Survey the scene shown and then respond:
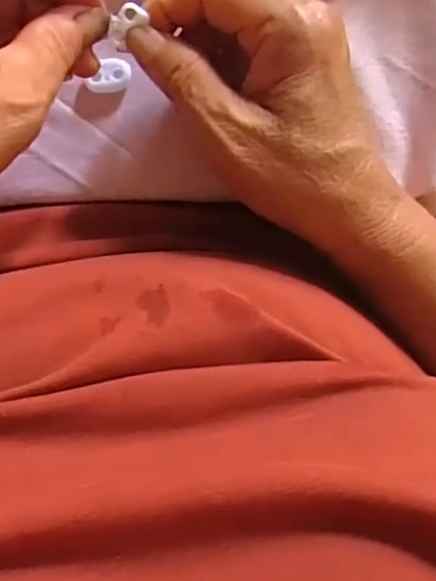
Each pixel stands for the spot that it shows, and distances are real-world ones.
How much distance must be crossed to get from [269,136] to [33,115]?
8.5cm

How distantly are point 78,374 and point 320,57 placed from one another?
5.57 inches

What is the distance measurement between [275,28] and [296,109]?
0.100 feet

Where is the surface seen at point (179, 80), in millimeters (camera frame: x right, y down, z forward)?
(-15, -81, 239)

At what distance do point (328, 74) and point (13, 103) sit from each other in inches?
4.46

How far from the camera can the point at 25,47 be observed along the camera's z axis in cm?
21.7

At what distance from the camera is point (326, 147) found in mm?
237

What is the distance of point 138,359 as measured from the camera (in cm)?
21.8

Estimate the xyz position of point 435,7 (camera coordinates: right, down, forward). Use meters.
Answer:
(0.099, -0.129, 0.289)

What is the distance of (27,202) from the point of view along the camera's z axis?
30.5 cm

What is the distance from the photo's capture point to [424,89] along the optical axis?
0.969 feet

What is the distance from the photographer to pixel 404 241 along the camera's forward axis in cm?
25.7

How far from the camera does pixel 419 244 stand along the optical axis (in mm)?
259

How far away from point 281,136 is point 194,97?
37 mm

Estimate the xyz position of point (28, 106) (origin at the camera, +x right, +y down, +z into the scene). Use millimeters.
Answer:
(-65, -63, 210)

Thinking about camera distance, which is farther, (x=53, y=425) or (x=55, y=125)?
(x=55, y=125)

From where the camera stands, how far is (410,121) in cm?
29.9

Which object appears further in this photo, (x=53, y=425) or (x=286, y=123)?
(x=286, y=123)

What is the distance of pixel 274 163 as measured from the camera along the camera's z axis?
23.7 centimetres

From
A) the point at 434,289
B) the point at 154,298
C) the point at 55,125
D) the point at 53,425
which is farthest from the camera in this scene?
the point at 55,125

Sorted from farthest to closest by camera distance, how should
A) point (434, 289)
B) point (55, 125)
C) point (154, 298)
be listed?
1. point (55, 125)
2. point (434, 289)
3. point (154, 298)

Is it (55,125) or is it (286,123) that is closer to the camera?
(286,123)

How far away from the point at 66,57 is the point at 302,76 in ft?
0.29
